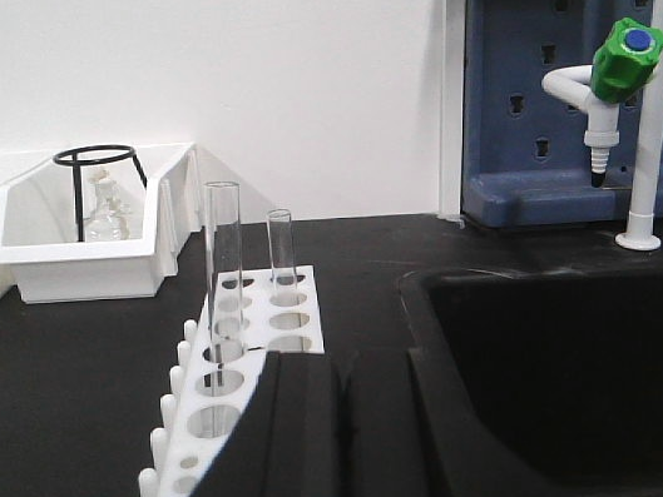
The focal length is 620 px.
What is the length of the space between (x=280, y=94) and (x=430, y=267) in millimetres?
290

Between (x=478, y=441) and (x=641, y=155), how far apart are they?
0.64 metres

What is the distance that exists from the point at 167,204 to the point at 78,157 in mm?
133

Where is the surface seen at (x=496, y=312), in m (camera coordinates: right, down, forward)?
(0.167, 0.065, 0.630)

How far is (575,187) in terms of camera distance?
72.9cm

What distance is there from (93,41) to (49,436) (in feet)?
1.61

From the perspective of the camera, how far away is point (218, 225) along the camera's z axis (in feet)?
1.05

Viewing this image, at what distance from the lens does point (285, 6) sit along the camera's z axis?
0.73 m

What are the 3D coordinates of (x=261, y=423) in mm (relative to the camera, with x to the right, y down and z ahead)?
(-10, 26, 93)

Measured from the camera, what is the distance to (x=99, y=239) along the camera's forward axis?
2.147 feet

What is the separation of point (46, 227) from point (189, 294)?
0.20 m

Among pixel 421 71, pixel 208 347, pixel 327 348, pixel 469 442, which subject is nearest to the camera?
pixel 469 442

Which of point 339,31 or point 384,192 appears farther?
point 384,192

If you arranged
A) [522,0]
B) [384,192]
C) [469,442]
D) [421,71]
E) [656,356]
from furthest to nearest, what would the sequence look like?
[384,192] → [421,71] → [522,0] → [656,356] → [469,442]

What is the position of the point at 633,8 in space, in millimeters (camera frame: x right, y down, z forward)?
(347, -277, 709)

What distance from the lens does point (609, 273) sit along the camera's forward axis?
2.054 ft

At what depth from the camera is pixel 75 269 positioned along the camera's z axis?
23.69 inches

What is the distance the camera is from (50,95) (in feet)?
2.48

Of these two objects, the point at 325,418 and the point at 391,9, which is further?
the point at 391,9

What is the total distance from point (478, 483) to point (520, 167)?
74.2cm

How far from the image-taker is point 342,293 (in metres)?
0.61

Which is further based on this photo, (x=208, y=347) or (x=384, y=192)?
(x=384, y=192)

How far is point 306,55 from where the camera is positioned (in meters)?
0.75
